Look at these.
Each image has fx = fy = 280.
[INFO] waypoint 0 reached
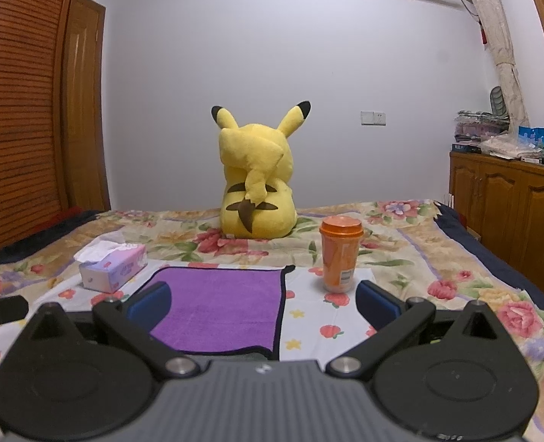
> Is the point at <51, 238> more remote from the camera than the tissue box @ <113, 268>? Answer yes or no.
yes
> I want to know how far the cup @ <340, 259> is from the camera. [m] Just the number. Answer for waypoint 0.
0.484
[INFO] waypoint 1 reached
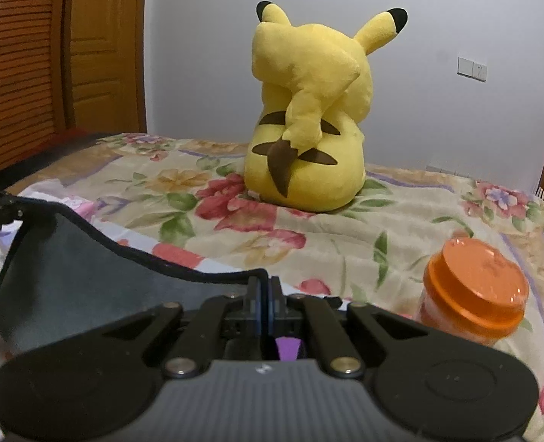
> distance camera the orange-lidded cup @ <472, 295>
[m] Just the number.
0.124
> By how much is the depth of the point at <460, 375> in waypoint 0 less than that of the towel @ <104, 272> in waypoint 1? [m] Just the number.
0.140
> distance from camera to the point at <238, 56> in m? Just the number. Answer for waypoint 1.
1.359
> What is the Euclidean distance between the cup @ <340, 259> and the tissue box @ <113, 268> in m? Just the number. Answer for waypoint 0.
0.441
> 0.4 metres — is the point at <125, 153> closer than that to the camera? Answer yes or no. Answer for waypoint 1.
no
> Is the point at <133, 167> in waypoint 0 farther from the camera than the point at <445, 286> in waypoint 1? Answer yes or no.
yes
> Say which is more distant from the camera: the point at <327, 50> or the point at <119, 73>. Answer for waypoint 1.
point at <119, 73>
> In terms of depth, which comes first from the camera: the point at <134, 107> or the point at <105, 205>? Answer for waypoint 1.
point at <105, 205>
